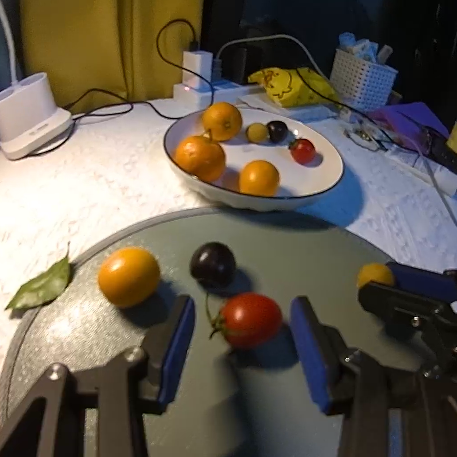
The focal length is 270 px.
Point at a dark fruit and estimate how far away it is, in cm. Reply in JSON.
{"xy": [211, 267], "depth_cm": 15.5}
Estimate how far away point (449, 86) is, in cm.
63.5
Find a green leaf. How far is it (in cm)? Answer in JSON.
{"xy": [48, 285], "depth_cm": 14.3}
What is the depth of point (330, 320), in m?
0.161
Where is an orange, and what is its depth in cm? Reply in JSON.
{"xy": [199, 157], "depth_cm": 20.6}
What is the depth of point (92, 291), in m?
0.150
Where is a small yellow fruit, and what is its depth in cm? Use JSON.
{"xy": [130, 275], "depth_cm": 13.3}
